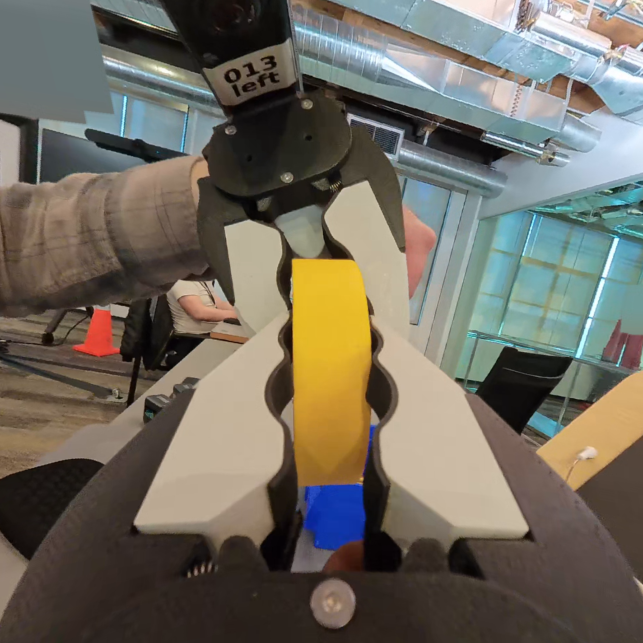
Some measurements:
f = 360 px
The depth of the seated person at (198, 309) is 2.229 m.
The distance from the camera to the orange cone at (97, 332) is 3.365 m.
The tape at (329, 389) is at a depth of 0.116 m.
